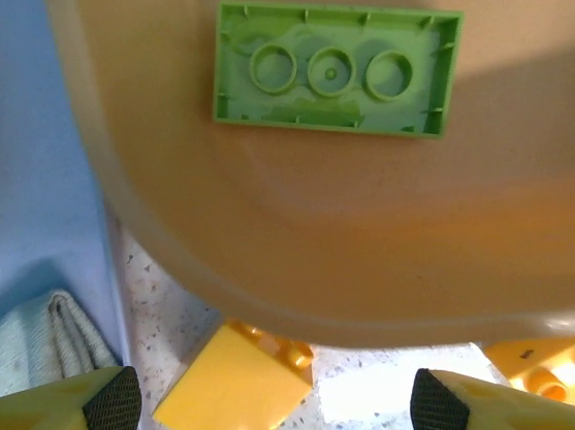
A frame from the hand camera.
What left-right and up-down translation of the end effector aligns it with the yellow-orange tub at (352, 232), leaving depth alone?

0.023 m right, 0.019 m up

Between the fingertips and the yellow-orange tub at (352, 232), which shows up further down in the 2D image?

the fingertips

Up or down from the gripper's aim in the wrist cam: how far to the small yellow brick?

0.021 m down

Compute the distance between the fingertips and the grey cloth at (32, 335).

0.082 m

